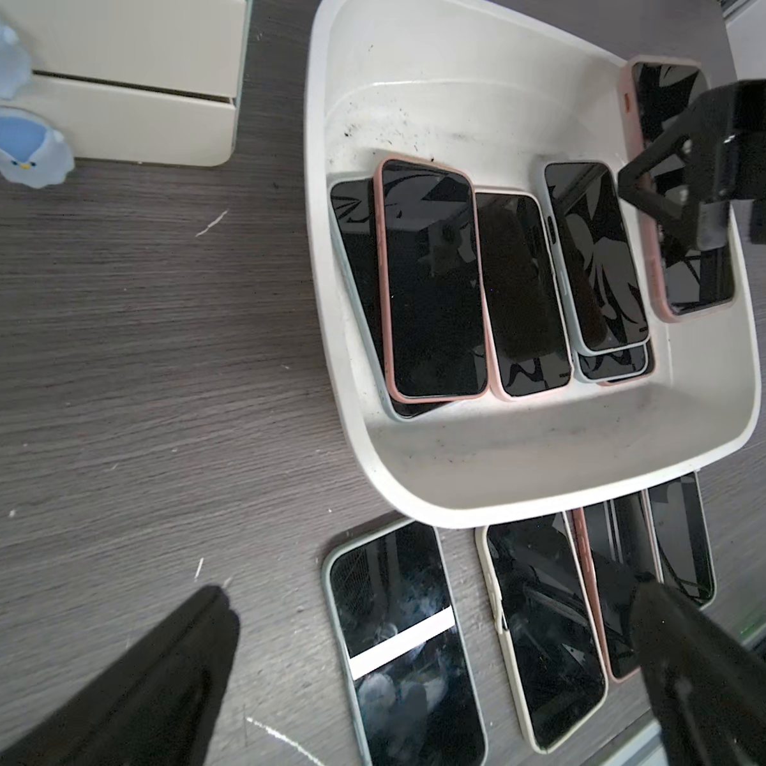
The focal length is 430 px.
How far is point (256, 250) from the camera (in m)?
0.25
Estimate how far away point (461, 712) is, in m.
0.26
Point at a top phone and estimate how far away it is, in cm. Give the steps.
Position in the image: (434, 336)
Edge pixels: (422, 163), (438, 400)
Size in pixels = sqrt((438 - 422)**2 + (400 - 163)**2) = 238 px
Physical size ~ 14.8 cm
Depth = focal length * physical size / size in pixels = 430 * 14.8 / 238 = 26.7 cm
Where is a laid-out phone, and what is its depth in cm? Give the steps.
Position in the image: (417, 716)
Edge pixels: (344, 665), (460, 638)
Size in pixels = sqrt((460 - 344)**2 + (665 - 638)**2) = 119 px
Physical size ~ 7.3 cm
Depth = focal length * physical size / size in pixels = 430 * 7.3 / 119 = 26.4 cm
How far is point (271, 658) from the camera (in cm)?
22.5
